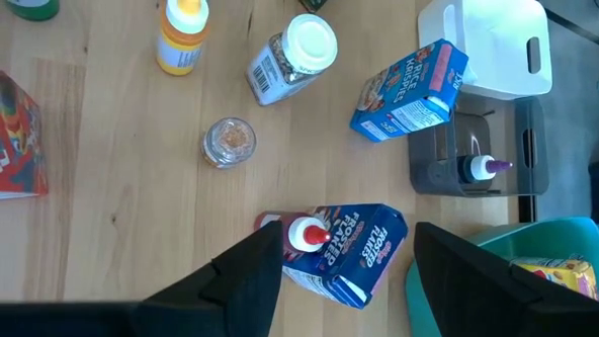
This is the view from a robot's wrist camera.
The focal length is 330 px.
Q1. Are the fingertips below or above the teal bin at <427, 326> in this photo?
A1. Above

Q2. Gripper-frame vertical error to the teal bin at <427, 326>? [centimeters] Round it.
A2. Down 24 cm

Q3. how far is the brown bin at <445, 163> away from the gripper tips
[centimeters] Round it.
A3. 31 cm

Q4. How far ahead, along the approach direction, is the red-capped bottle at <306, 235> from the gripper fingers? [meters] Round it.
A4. 0.13 m

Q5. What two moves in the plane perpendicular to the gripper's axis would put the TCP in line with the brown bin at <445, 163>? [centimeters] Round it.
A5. Right 13 cm, down 6 cm

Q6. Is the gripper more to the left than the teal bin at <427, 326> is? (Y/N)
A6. Y

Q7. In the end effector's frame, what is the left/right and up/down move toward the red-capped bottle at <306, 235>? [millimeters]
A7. Left 24 mm, down 74 mm

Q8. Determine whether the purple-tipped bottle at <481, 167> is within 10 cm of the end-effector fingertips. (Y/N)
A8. N

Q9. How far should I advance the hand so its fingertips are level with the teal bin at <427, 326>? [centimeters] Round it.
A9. 21 cm

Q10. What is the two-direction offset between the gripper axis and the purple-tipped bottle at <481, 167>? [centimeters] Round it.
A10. Right 17 cm, down 6 cm

